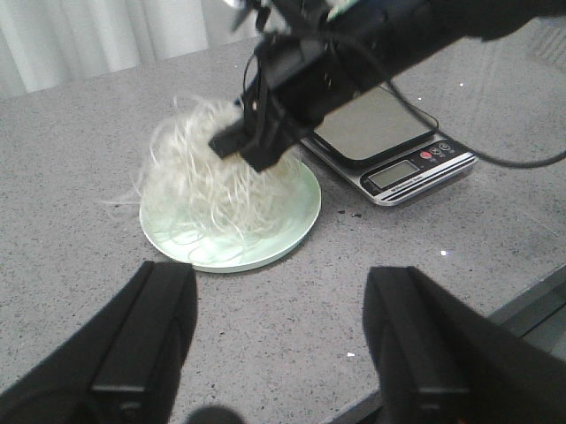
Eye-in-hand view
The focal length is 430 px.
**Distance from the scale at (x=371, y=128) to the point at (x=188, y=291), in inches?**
16.8 in.

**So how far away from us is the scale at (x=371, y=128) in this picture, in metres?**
0.500 m.

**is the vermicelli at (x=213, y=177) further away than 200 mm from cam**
Yep.

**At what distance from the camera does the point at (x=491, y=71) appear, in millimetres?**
671 mm.

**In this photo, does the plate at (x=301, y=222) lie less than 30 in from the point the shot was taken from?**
Yep.

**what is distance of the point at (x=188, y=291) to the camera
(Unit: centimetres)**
10.5 cm.

